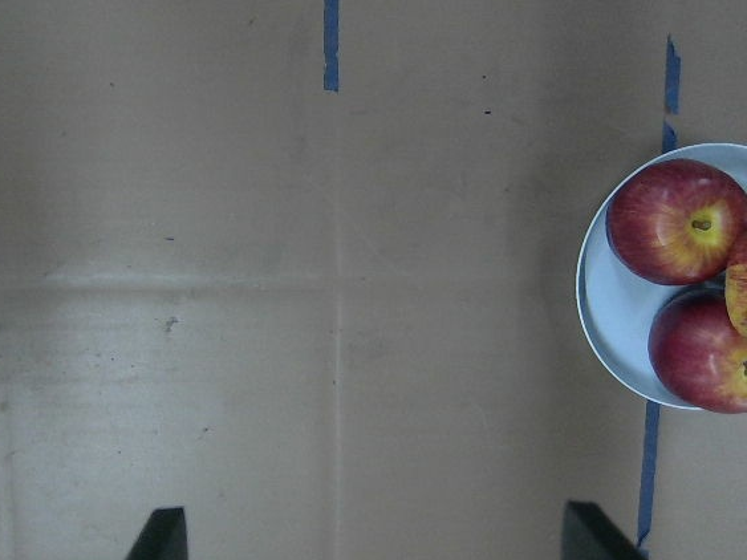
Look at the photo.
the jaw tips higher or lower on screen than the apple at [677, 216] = lower
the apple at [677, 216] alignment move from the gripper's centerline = 19.8 centimeters right, then 8.7 centimeters up
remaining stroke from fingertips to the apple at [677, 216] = 21.4 centimeters
